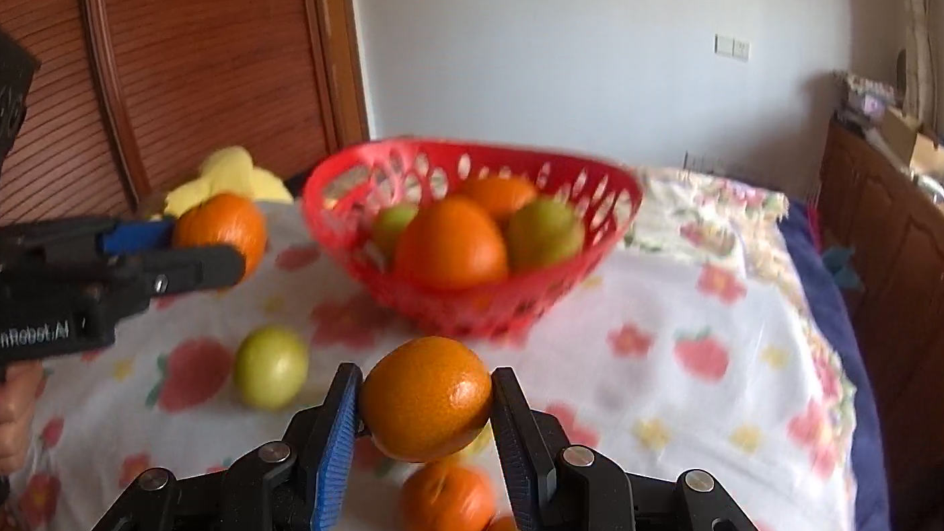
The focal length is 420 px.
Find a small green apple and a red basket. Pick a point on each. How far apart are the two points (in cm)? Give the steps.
Small green apple: pixel (545, 233), depth ~ 26.5 cm
Red basket: pixel (366, 178), depth ~ 36.7 cm
Gap across the image ~ 14.4 cm
Depth gap = 36.7 - 26.5 = 10.2 cm
Total distance = sqrt(gap across the image**2 + depth gap**2) = sqrt(14.4**2 + 10.2**2) = 17.6 cm
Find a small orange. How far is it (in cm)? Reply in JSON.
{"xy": [448, 500], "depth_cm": 15.9}
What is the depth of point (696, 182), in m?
1.040
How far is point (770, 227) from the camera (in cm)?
83.9
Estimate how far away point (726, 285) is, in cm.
31.1
